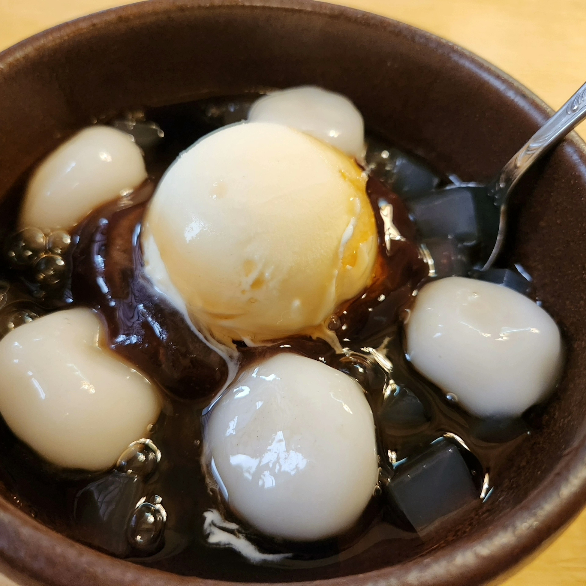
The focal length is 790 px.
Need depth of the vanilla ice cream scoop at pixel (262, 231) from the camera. Around 14.6 cm
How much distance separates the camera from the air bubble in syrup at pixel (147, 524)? Around 14.2 cm
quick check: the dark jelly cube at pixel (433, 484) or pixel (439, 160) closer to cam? The dark jelly cube at pixel (433, 484)
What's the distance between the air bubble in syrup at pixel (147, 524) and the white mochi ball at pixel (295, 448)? Around 3.0 cm
